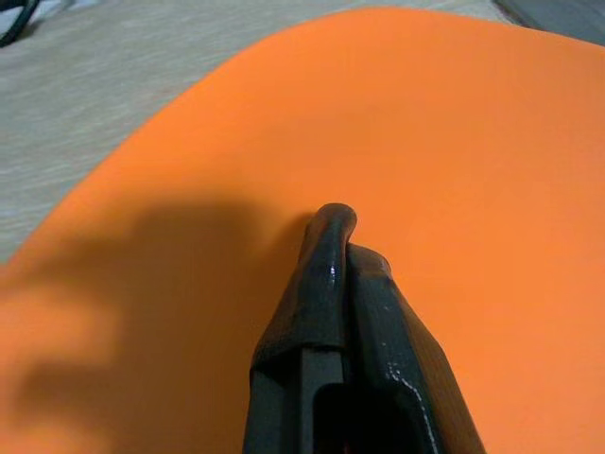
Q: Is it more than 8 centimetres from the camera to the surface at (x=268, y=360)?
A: no
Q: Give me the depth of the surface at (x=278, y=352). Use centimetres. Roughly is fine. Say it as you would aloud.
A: six centimetres
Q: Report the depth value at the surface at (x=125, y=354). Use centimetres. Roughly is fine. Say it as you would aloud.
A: ten centimetres
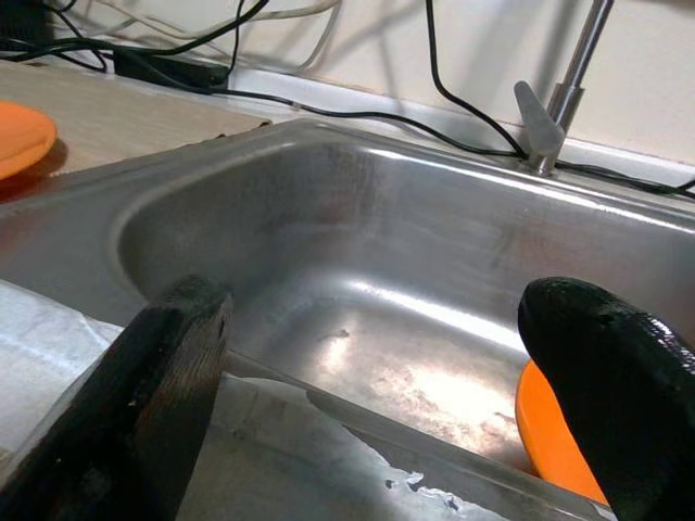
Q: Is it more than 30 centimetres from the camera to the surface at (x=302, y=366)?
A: yes
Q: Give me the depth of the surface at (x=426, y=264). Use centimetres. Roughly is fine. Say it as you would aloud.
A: forty-seven centimetres
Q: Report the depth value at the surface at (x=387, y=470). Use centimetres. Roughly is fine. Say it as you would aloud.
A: nine centimetres
